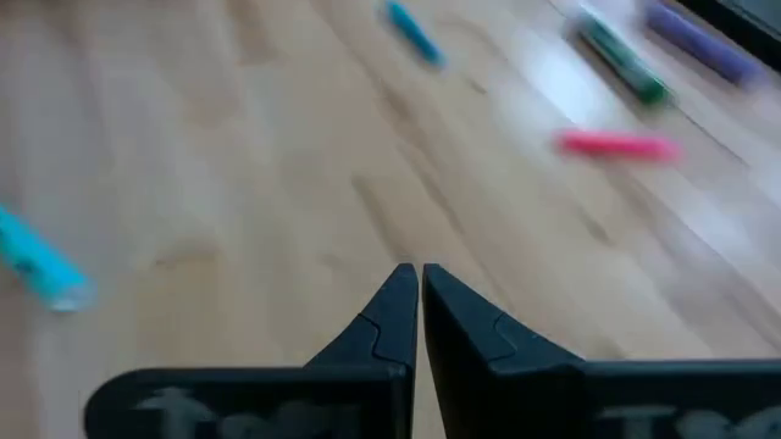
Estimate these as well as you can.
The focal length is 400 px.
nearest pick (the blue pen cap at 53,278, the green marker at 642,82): the blue pen cap
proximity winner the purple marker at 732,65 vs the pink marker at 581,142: the pink marker
